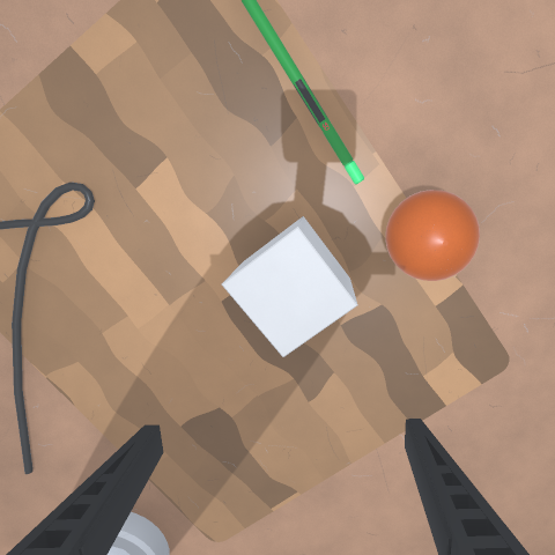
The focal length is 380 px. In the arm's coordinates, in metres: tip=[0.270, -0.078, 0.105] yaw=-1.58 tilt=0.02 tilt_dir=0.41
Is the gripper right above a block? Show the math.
Block: pixel (291, 288)
Spot straight below the gripper: (304, 296)
Error right in the picture ≈ -0.007 m
Error up in the picture ≈ 0.005 m
Picture right, in the arm's axes = (cos(yaw), sin(yaw)) = (cos(-1.58), sin(-1.58)) = (-0.009, -1.000)
Picture up, in the arm's axes = (-sin(yaw), cos(yaw)) = (1.000, -0.009)
Move = error right · picture right + error up · picture up = -0.007 · (-0.009, -1.000) + 0.005 · (1.000, -0.009) = (0.005, 0.007) m
New position = tip + move = (0.270, -0.078) + (0.005, 0.007) = (0.275, -0.071) m
Length of the move = √(0.005² + 0.007²) = 0.009 m
Lined up (within 0.02 m)? 0.009 < 0.02, so yes
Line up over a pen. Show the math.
Pen: pixel (303, 89)
Spot straight below the gripper: (304, 296)
Error right in the picture ≈ 0.001 m
Error up in the picture ≈ 0.117 m
Picture right, in the arm's axes = (cos(yaw), sin(yaw)) = (cos(-1.58), sin(-1.58)) = (-0.009, -1.000)
Picture up, in the arm's axes = (-sin(yaw), cos(yaw)) = (1.000, -0.009)
Move = error right · picture right + error up · picture up = 0.001 · (-0.009, -1.000) + 0.117 · (1.000, -0.009) = (0.117, -0.002) m
New position = tip + move = (0.270, -0.078) + (0.117, -0.002) = (0.387, -0.080) m
Length of the move = √(0.117² + (-0.002)²) = 0.117 m
Already lined up (within 0.02 m)? 0.117 ≥ 0.02, so no
